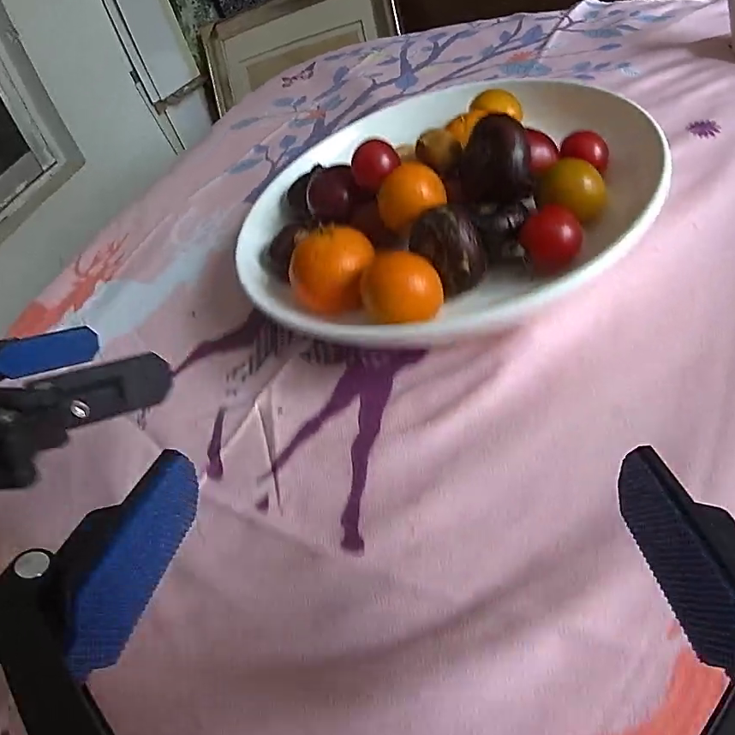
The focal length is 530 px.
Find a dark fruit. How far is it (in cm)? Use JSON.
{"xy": [446, 237], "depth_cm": 23.5}
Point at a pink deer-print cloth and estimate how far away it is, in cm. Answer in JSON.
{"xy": [408, 616], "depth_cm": 15.5}
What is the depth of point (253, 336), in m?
0.297
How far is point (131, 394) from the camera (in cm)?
15.8
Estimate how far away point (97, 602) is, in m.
0.064
